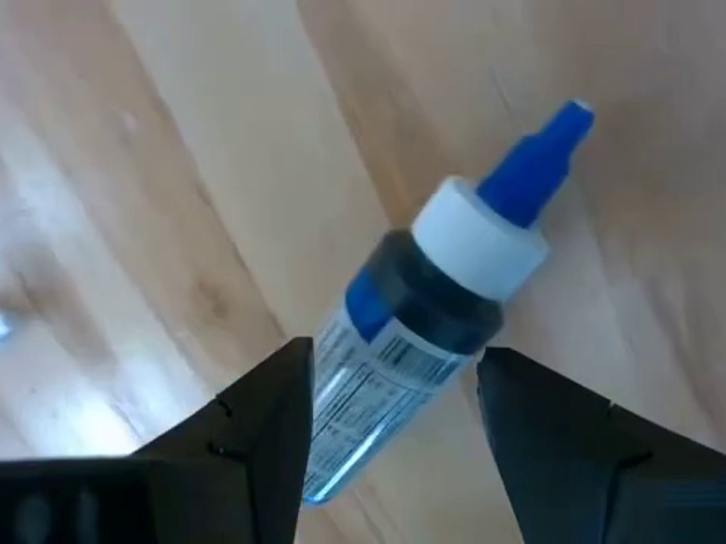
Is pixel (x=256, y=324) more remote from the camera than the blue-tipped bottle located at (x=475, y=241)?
yes
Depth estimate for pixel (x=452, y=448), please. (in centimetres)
16.1 cm
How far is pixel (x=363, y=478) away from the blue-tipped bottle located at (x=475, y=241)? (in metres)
0.112 m
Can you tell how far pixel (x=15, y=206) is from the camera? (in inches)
6.1 in
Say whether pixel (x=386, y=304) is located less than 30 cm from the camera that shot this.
yes
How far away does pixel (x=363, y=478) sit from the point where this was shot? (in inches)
6.9 in
